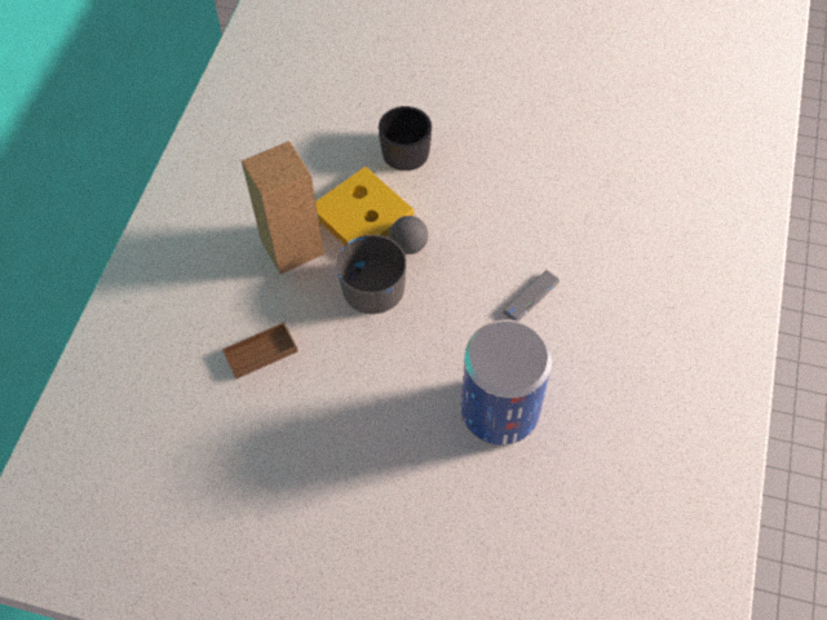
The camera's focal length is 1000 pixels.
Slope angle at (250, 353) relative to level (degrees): 0
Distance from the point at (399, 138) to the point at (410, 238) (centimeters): 15.2
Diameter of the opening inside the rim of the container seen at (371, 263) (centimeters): 6.5
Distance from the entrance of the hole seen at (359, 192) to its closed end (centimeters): 0.8
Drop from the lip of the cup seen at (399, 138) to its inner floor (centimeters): 3.5
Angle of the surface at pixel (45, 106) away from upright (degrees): 0
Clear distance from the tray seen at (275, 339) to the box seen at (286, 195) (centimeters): 6.1
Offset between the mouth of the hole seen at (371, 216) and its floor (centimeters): 1.1
